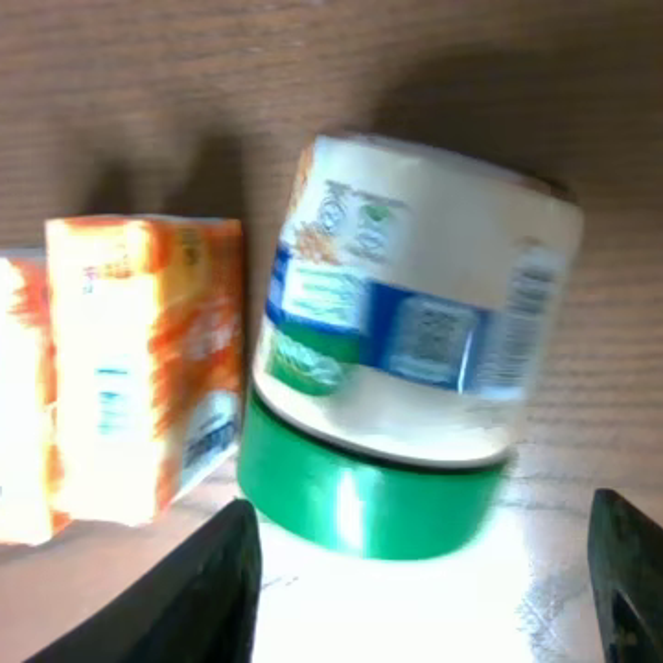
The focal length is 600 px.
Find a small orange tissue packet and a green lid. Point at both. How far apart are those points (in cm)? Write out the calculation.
Small orange tissue packet: at (146, 269), depth ≈ 13.6 cm
Green lid: at (378, 509), depth ≈ 12.1 cm
Gap across the image ≈ 7.4 cm
Depth gap = 13.6 - 12.1 = 1.5 cm
Straight-line distance = sqrt(gap across the image^2 + depth gap^2) = sqrt(7.4^2 + 1.5^2) = 7.6 cm
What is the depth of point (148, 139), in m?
0.181
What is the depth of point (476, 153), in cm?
17.0
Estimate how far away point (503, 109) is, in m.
0.166
